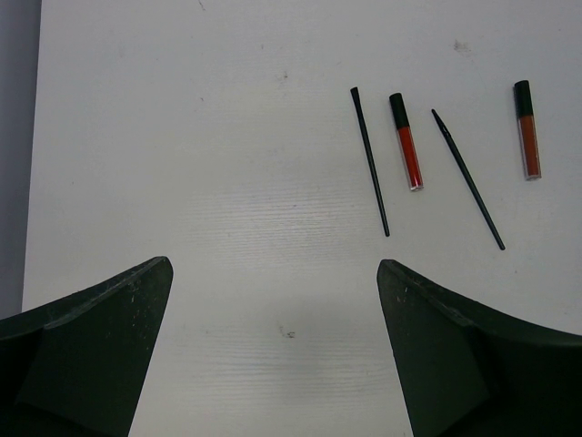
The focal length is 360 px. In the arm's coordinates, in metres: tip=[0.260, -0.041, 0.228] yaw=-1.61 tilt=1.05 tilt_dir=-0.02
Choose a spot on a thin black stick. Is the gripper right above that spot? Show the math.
Thin black stick: pixel (451, 145)
Going straight down, the gripper lands at: (289, 275)
Gap right in the picture ≈ 0.168 m
Gap up in the picture ≈ 0.134 m
Picture right, in the arm's axes = (cos(yaw), sin(yaw)) = (cos(-1.61), sin(-1.61)) = (-0.039, -0.999)
Picture up, in the arm's axes = (-sin(yaw), cos(yaw)) = (0.999, -0.039)
Move = gap right × picture right + gap up × picture up = 0.168 × (-0.039, -0.999) + 0.134 × (0.999, -0.039) = (0.127, -0.173) m
New position = tip + move = (0.260, -0.041) + (0.127, -0.173) = (0.387, -0.214) m
Length of the move = √(0.127² + (-0.173)²) = 0.215 m
Lined up (within 0.02 m)? 0.215 ≥ 0.02, so no
